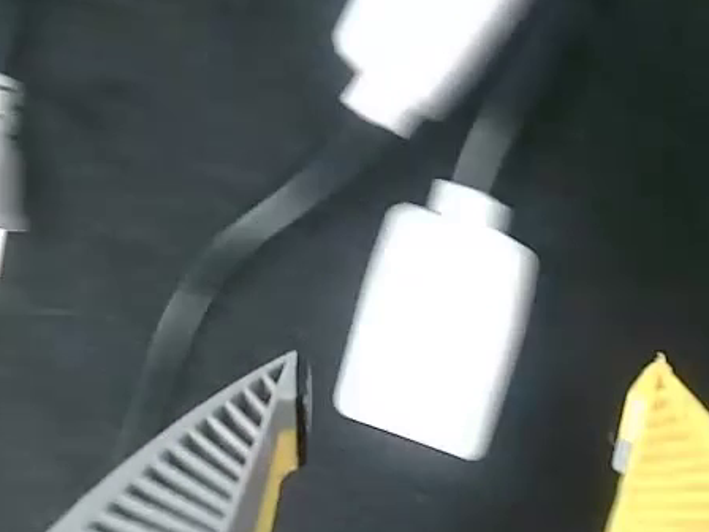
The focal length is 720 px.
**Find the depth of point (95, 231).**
18.7 centimetres

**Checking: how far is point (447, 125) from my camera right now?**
17.7 centimetres

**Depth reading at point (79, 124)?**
18.5 centimetres

